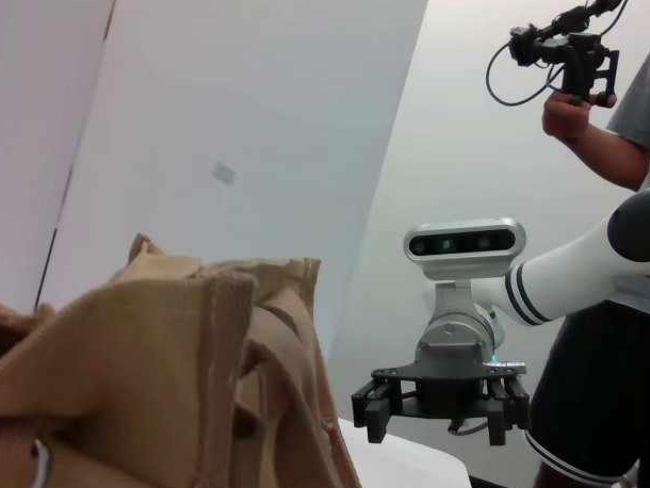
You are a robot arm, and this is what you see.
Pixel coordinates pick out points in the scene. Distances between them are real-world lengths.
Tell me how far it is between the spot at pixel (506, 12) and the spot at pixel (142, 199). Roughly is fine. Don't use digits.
One hundred fifty-two centimetres
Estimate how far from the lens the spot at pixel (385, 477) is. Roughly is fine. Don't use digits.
Eighty centimetres
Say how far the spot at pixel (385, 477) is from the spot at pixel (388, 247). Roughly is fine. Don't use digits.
One hundred twenty-nine centimetres
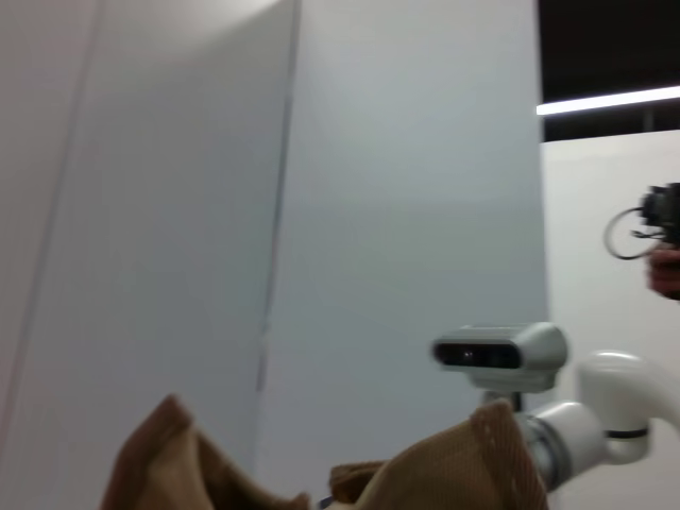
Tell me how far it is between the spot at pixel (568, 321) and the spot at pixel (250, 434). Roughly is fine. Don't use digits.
Two hundred thirty-eight centimetres
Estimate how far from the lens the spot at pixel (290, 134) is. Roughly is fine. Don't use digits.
One hundred twelve centimetres
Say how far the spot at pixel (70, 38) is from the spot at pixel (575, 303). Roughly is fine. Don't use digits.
Two hundred seventy-five centimetres
